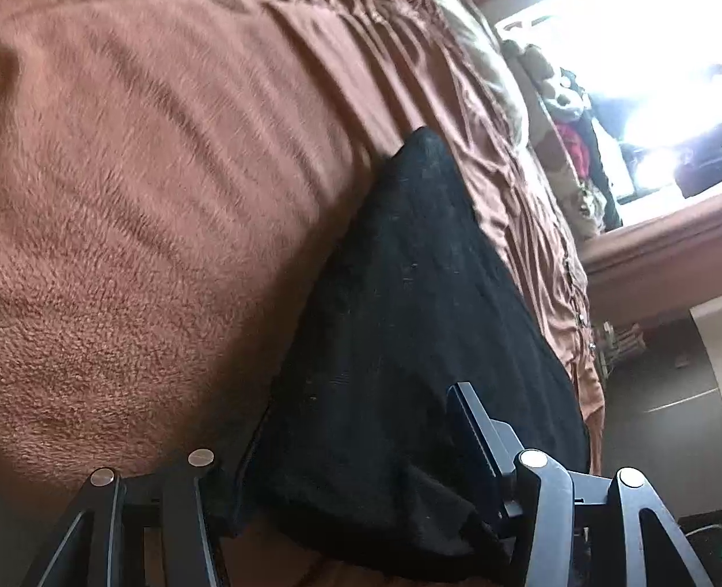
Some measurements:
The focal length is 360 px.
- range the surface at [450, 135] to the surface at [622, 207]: 2.27 meters
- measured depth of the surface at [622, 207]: 1.93 meters
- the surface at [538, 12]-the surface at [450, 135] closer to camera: the surface at [450, 135]
